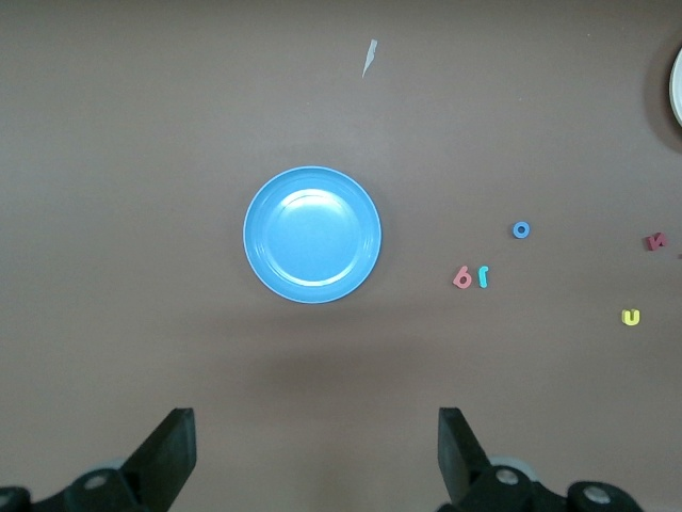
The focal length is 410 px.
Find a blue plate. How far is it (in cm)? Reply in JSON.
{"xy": [311, 223], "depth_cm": 61.1}
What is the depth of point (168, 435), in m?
0.127
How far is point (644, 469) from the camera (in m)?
0.674
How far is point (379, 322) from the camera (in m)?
0.635
